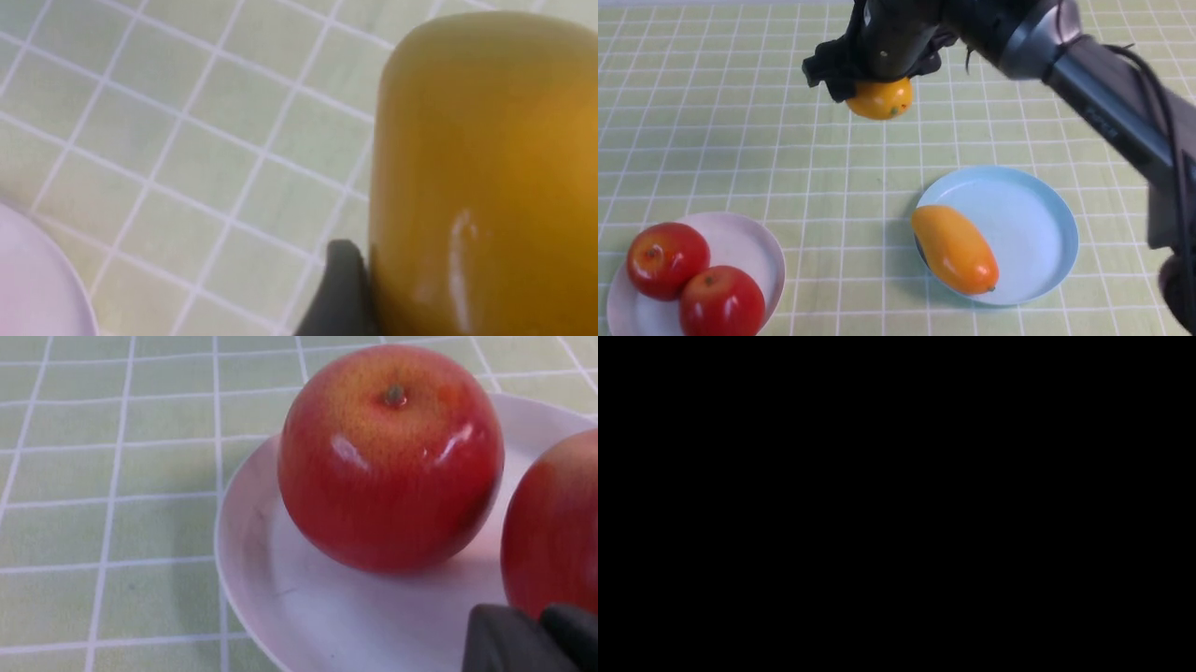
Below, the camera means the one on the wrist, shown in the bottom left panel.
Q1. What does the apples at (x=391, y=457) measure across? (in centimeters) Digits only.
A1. 7.5

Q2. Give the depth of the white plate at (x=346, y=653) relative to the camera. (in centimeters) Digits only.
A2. 25.6

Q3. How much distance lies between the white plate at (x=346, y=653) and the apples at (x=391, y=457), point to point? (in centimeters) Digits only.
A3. 7.2

